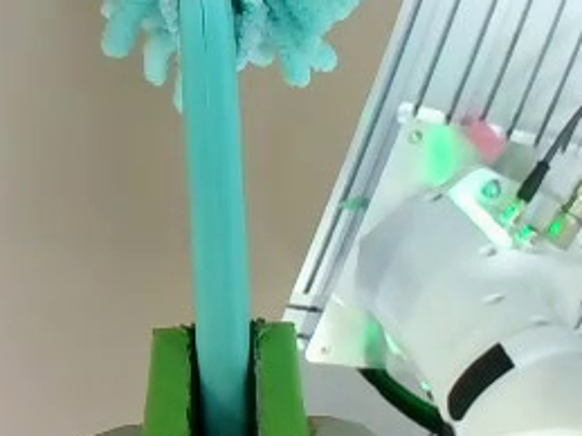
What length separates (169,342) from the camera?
0.455 ft

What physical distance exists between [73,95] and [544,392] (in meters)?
0.322

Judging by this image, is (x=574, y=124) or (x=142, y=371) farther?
(x=574, y=124)

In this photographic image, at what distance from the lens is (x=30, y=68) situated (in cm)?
39.6

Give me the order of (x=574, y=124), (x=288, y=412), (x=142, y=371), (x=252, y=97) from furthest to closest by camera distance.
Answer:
(x=574, y=124)
(x=142, y=371)
(x=252, y=97)
(x=288, y=412)

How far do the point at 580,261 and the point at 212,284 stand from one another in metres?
0.563

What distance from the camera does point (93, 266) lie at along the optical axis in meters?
0.464

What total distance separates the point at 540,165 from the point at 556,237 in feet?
0.192

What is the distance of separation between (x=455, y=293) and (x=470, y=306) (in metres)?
0.019

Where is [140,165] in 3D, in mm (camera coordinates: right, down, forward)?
(-82, -28, 439)

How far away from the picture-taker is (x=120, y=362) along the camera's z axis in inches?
19.93

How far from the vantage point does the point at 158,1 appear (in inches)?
5.61

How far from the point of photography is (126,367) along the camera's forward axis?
51.0 cm

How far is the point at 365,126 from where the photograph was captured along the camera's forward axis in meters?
0.611

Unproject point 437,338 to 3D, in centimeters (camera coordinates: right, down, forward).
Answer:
(10.3, 8.4, 56.1)

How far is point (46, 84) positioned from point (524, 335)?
334mm

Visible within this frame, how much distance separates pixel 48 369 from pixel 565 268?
1.267 feet

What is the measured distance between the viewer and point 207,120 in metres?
0.139

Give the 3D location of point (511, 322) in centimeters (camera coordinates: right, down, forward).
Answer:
(14.8, 7.1, 53.1)

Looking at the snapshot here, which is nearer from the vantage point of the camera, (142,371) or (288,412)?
(288,412)

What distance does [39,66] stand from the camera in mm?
396

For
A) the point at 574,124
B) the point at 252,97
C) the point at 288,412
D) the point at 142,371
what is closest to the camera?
the point at 288,412

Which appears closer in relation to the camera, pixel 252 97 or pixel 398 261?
pixel 252 97
